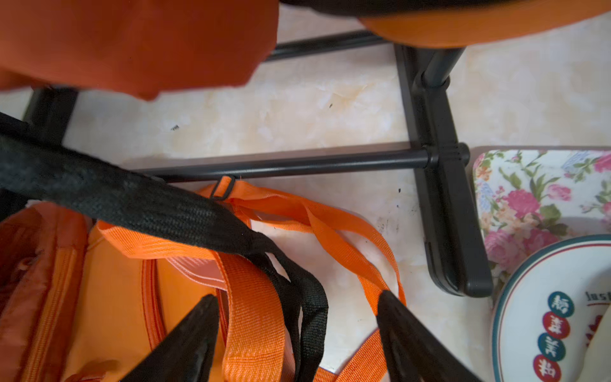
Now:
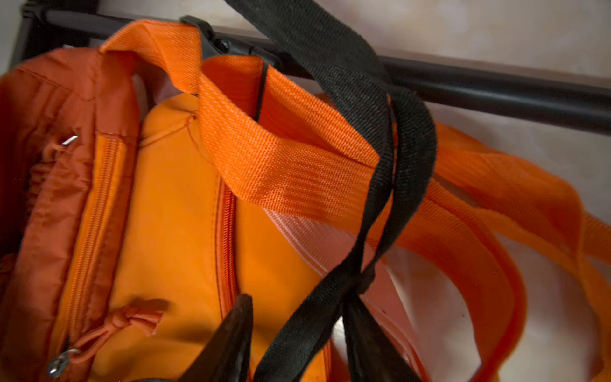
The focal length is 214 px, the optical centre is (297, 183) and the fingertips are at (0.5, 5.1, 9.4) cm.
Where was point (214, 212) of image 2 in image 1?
[140, 276]
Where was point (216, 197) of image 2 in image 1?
[141, 266]
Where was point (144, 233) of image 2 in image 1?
[90, 310]
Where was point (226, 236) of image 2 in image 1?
[150, 290]
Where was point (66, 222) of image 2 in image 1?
[27, 317]
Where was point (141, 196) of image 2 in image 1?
[87, 284]
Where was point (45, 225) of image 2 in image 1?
[10, 325]
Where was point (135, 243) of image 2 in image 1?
[83, 321]
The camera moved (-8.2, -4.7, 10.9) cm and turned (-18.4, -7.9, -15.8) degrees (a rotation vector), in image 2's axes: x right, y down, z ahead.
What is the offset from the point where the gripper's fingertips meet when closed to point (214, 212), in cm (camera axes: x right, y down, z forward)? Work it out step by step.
Match in image 1: (140, 276)
Lens distortion: small, but non-square pixels can throw off triangulation
Depth ≈ 14.3 cm
Right of the camera = (x - centre x) × depth / focal length = (214 - 297) × 14.3 / 214 = -5.5 cm
Down from the camera = (y - centre y) × depth / focal length = (212 - 183) × 14.3 / 214 = 1.9 cm
Offset = (right, down, depth) - fingertips = (-5.5, 1.9, 14.3) - (0.5, 5.1, 9.4) = (-6.0, -3.2, 4.9) cm
Between the fingers? no
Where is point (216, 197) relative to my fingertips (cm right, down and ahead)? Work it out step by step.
Match in image 1: (141, 266)
Lens distortion: small, but non-square pixels can throw off triangulation
Depth ≈ 14.3 cm
Right of the camera = (x - centre x) × depth / focal length = (216 - 297) × 14.3 / 214 = -5.4 cm
Down from the camera = (y - centre y) × depth / focal length = (197 - 183) × 14.3 / 214 = 0.9 cm
Offset = (right, down, depth) - fingertips = (-5.4, 0.9, 14.3) - (0.5, 5.1, 9.4) = (-5.9, -4.2, 4.9) cm
Between the fingers? no
